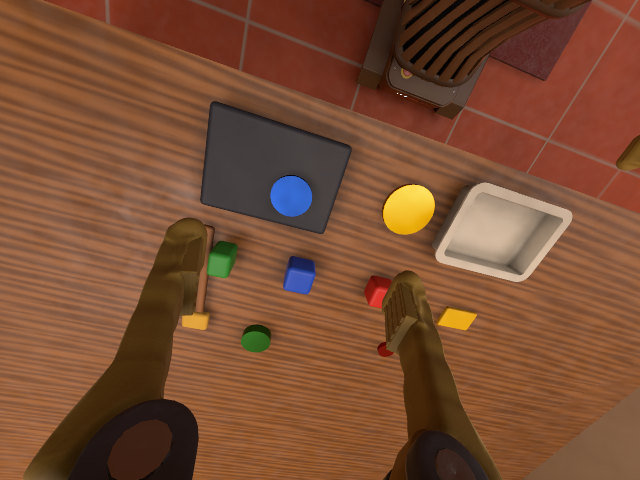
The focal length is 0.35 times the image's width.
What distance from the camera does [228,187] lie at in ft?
1.294

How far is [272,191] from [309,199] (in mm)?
61

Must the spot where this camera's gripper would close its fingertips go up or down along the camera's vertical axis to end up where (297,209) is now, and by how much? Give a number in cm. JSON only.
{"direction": "up", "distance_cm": 6.6}

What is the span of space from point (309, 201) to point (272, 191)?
0.203 feet

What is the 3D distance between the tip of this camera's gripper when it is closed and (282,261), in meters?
0.379

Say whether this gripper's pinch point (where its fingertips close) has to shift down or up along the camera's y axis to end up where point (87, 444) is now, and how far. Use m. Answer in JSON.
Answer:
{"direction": "down", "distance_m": 0.019}

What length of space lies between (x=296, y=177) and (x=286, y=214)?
64 mm

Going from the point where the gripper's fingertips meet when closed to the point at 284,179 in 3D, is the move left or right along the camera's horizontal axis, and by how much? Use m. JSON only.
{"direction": "left", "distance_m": 0.047}

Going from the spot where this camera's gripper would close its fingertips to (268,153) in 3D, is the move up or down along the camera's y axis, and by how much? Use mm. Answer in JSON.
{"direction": "up", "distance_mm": 149}

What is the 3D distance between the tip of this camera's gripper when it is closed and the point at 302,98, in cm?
34.5

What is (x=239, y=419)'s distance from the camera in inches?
28.64

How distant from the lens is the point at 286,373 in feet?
2.145

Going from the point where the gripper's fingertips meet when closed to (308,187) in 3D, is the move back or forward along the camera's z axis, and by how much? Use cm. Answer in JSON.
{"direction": "forward", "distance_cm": 25.8}

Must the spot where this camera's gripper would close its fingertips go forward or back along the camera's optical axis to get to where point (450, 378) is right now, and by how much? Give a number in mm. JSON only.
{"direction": "back", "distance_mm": 53}

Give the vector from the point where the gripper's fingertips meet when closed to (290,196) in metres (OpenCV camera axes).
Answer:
(-0.039, -0.086, 0.262)

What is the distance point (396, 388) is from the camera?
71.2 cm

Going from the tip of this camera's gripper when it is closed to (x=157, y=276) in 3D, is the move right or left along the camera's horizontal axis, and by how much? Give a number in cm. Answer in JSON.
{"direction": "left", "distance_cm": 4.6}

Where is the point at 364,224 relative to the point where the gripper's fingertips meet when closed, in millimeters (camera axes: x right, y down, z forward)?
(98, -46, 348)

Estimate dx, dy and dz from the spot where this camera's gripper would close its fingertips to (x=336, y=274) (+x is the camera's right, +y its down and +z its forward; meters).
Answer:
(0.045, 0.060, 0.394)

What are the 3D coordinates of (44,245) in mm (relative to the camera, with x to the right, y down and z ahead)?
(-521, 10, 459)
